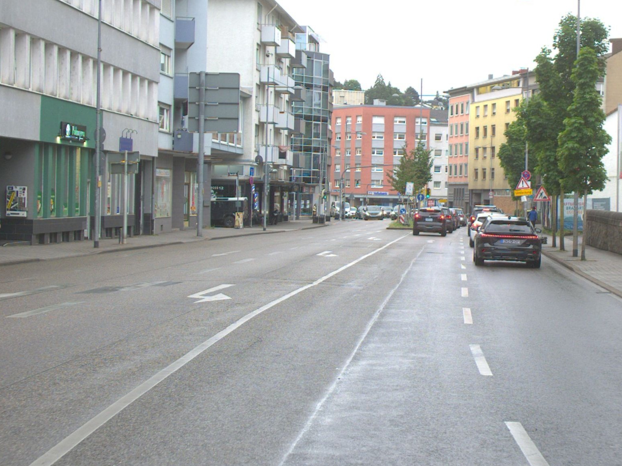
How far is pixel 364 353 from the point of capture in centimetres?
1526

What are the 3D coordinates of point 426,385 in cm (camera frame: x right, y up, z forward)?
(105, -139, 1264)

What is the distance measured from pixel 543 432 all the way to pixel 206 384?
320cm

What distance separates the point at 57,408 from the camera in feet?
34.3

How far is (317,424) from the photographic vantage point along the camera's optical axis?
10.2 metres

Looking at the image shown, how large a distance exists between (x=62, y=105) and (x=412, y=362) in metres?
34.7

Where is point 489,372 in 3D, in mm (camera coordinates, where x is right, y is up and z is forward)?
(1807, -1400, 13922)

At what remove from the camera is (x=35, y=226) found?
46.7 meters

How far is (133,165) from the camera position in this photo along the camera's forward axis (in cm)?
5323

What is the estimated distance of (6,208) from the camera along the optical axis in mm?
38937

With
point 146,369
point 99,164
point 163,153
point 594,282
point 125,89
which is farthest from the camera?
point 163,153

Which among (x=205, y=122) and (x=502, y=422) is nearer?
(x=502, y=422)

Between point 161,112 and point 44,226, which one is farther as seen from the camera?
point 161,112

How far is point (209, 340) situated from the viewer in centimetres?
1579

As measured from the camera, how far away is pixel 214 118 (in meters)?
67.0

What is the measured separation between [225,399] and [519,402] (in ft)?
8.28

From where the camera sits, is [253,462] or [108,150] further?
[108,150]

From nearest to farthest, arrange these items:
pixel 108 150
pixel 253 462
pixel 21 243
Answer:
pixel 253 462
pixel 21 243
pixel 108 150

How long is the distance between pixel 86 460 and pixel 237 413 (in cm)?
235

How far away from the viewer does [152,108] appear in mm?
61816

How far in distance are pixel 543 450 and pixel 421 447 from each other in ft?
2.85

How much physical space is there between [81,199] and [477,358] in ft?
124

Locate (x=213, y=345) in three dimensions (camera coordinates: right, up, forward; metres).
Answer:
(-1.06, -1.23, 15.19)
